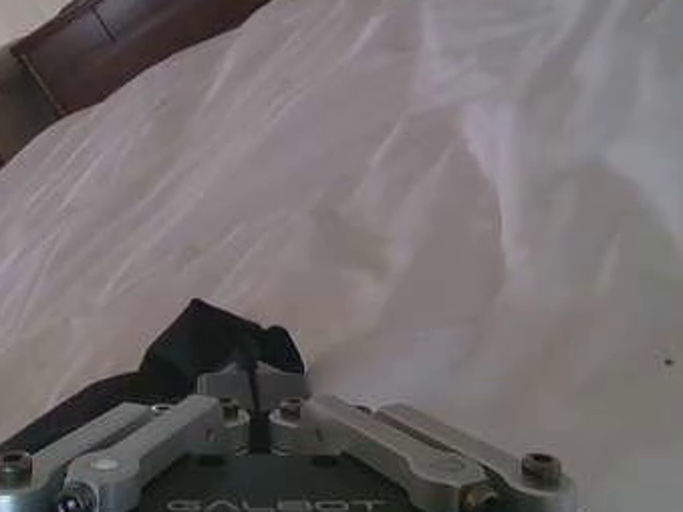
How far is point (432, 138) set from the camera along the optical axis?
0.532 meters

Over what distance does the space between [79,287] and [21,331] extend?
0.057 meters

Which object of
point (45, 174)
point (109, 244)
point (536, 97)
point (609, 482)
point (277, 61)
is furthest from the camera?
point (45, 174)

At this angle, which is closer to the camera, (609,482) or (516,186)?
(609,482)

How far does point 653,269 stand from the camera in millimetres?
309

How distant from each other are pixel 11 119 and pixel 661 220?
10.540ft

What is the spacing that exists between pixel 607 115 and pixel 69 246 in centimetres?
50.0

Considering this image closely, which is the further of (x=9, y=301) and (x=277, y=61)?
(x=277, y=61)

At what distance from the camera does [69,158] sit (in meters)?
1.193

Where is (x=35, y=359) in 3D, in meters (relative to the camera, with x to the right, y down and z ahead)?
(-0.211, 0.073, 0.525)

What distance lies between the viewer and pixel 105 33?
305.8cm

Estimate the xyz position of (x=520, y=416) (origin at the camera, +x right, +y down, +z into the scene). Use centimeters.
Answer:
(6.0, 5.5, 28.9)

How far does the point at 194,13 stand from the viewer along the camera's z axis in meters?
3.045

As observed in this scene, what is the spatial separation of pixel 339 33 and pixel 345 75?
0.685 ft

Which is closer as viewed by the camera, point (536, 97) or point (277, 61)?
point (536, 97)

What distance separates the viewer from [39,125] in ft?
10.872

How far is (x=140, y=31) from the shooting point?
306.3 cm

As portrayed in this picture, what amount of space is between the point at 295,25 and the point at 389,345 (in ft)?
2.780

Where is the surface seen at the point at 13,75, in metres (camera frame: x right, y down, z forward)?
(-1.353, -0.746, 3.068)

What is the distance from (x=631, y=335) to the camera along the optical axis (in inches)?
11.49

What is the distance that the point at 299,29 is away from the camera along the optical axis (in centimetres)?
108.4

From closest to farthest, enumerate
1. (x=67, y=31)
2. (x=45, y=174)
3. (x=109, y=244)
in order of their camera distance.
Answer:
(x=109, y=244), (x=45, y=174), (x=67, y=31)

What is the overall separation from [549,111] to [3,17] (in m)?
3.616
